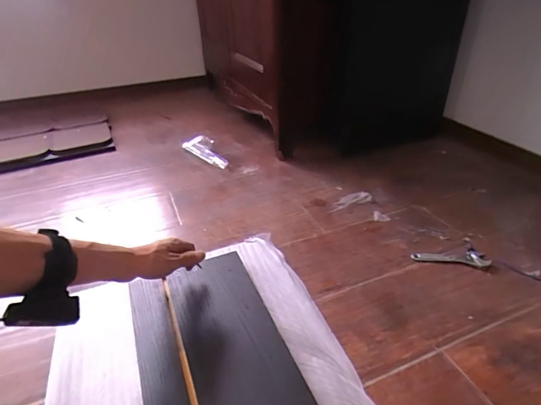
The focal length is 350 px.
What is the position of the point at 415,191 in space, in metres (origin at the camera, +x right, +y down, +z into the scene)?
(0.372, -0.028, 0.913)

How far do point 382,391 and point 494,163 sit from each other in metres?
0.83

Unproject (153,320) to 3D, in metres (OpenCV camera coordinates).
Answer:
(-0.188, 0.190, 0.568)

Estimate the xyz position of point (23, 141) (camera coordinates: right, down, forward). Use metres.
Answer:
(-0.794, -0.197, 1.140)

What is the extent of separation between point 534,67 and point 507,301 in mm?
708

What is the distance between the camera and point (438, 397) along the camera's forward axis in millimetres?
489

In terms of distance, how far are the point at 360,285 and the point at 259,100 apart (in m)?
0.68

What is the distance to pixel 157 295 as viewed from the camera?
0.62 m

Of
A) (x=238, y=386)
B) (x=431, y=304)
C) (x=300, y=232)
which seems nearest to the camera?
(x=238, y=386)

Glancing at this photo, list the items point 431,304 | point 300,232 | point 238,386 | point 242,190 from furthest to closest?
point 242,190, point 300,232, point 431,304, point 238,386

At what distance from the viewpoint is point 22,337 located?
2.019 ft

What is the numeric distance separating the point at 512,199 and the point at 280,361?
716 millimetres

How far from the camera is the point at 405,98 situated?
1093mm

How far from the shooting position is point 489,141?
110.2 centimetres

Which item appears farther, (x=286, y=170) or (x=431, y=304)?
(x=286, y=170)

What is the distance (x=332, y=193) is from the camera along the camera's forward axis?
91.2 cm

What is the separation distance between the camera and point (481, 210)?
820mm

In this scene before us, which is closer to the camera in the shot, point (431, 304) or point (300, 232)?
point (431, 304)

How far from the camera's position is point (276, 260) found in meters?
0.72

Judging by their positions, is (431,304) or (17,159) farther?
(17,159)

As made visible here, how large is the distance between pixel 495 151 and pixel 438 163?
21.9 centimetres

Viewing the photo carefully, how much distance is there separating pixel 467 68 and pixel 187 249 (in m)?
0.93

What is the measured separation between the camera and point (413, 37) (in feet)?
2.50
